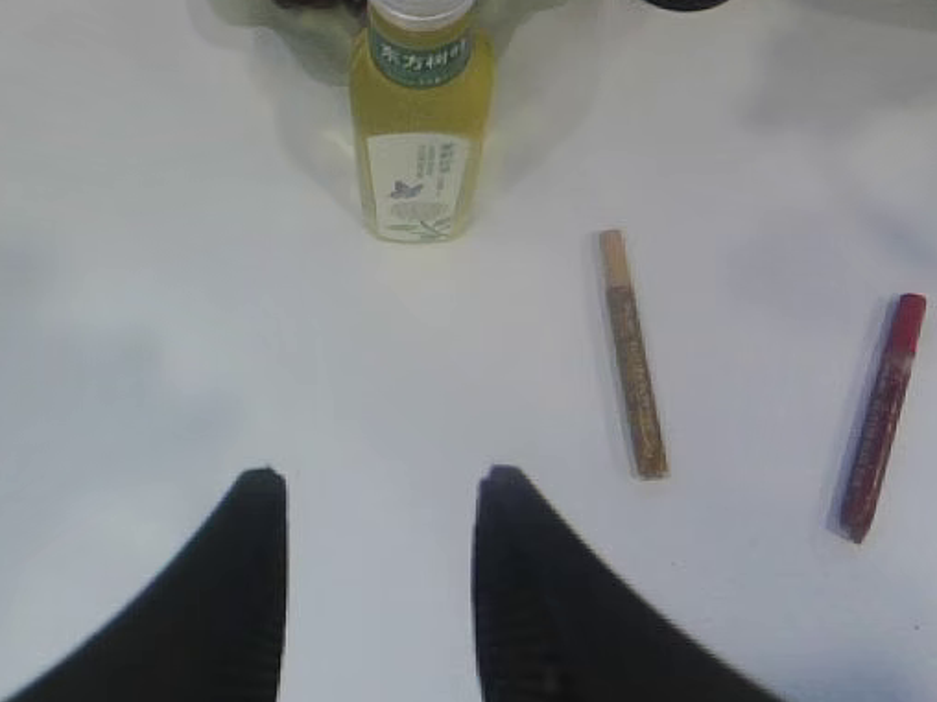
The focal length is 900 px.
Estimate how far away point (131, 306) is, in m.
0.489
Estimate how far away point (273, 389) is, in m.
0.470
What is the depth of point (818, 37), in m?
0.524
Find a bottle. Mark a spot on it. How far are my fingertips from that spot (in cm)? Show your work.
Where the fingertips would meet: at (378, 531), depth ~ 12.0 cm
Bottle: at (421, 65), depth ~ 34.6 cm
Ahead = object depth - fingertip depth = 34.6 - 12.0 = 22.6 cm
Right of the fingertips ~ 2.1 cm
Down from the fingertips ~ -11.8 cm
Distance = sqrt(ahead**2 + right**2 + down**2) = sqrt(22.6**2 + 2.1**2 + (-11.8)**2) = 25.6 cm
